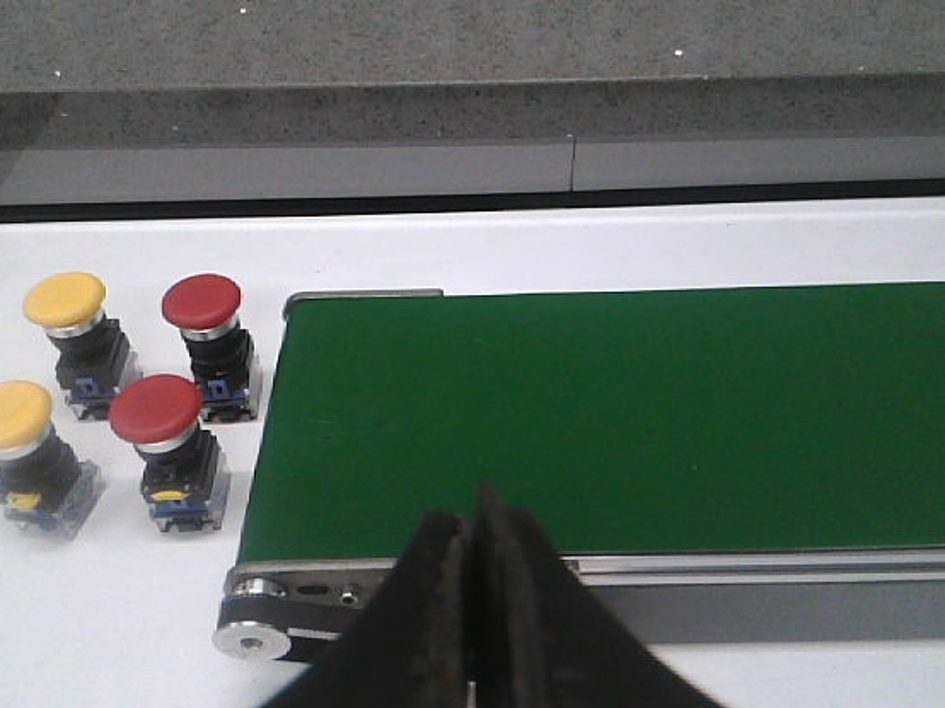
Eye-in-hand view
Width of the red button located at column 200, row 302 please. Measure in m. 0.037m
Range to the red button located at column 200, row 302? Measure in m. 0.410m
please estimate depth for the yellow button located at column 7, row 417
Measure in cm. 36.0cm
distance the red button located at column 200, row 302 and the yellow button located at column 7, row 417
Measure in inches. 3.9in
